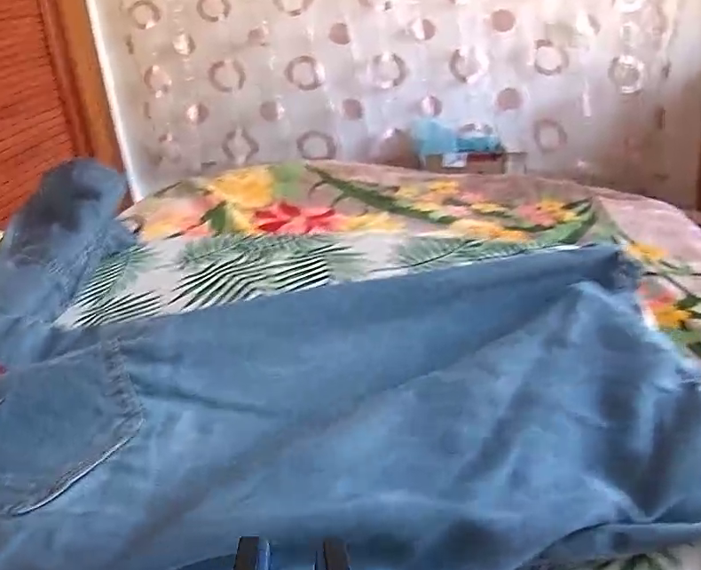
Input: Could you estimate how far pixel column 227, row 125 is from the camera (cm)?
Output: Around 227.9 centimeters.
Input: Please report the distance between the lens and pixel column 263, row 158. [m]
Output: Approximately 2.318 meters.
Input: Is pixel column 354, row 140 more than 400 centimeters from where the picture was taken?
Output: no
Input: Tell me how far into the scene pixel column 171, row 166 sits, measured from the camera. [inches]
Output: Somewhere near 95.0 inches.
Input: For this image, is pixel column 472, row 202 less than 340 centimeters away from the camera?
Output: yes
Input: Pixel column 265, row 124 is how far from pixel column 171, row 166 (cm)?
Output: About 48.4 centimeters.
